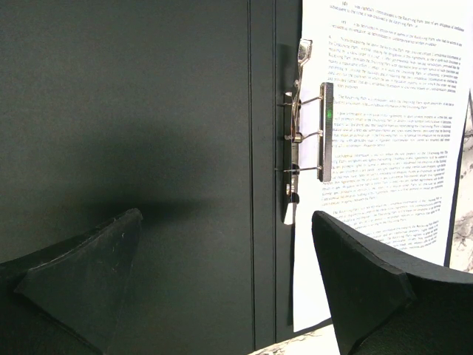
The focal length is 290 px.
<question>Looking at the image, does the printed page at x=395, y=59 sit to the right of the end effector? Yes or no?</question>
<answer>Yes</answer>
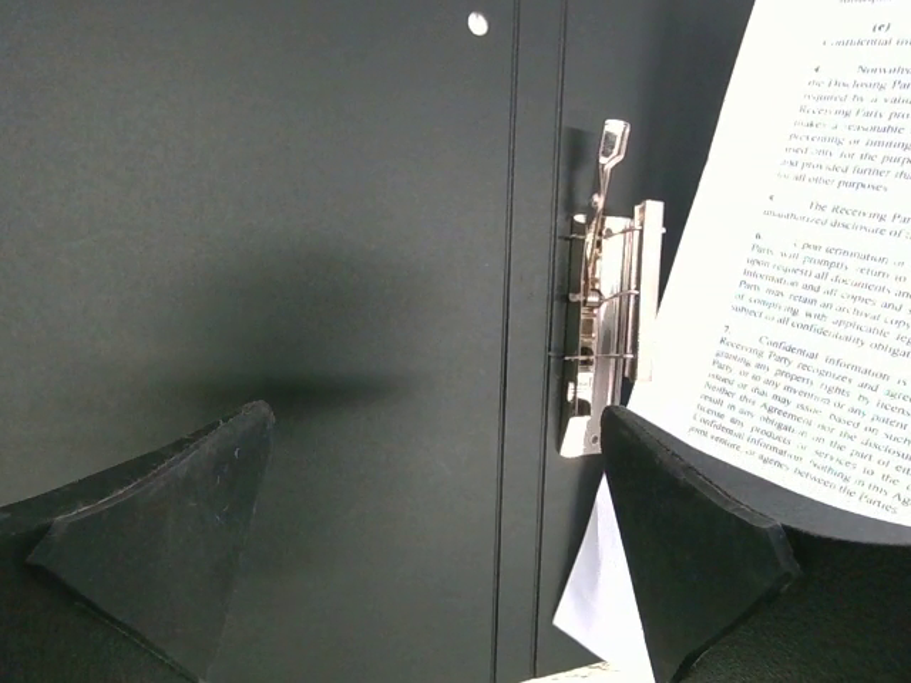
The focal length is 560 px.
<question>Looking at the image, does the printed page at x=783, y=347 sit to the right of the end effector? Yes or no?</question>
<answer>Yes</answer>
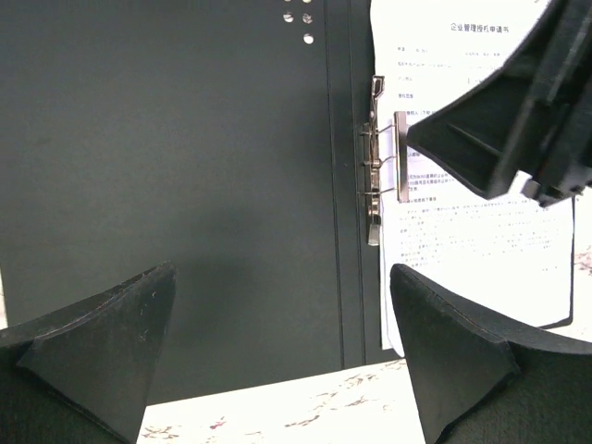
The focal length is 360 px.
<question>Looking at the image, does the printed page at x=500, y=252 sit to the right of the end effector? Yes or no?</question>
<answer>Yes</answer>
